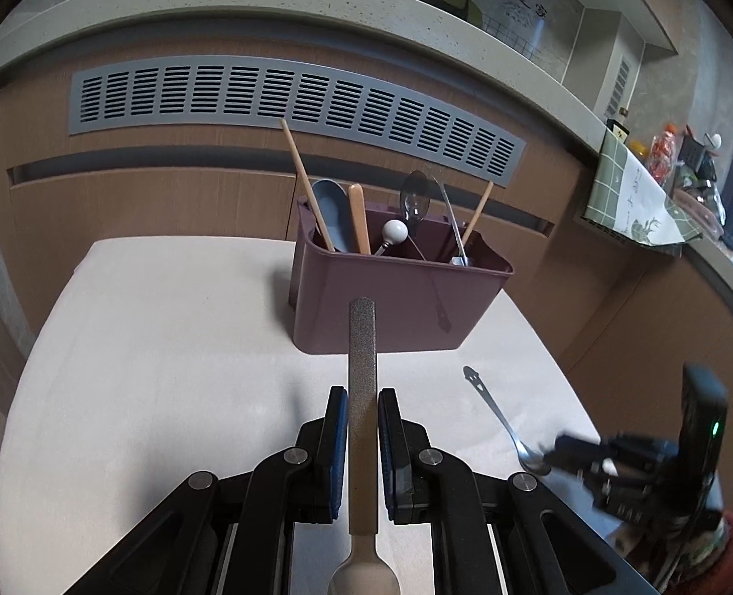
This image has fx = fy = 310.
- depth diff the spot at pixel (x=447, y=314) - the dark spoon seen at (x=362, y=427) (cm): 16
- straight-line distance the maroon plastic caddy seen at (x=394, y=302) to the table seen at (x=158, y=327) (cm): 20
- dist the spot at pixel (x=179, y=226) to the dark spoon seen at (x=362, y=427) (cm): 34
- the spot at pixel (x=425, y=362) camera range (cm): 29
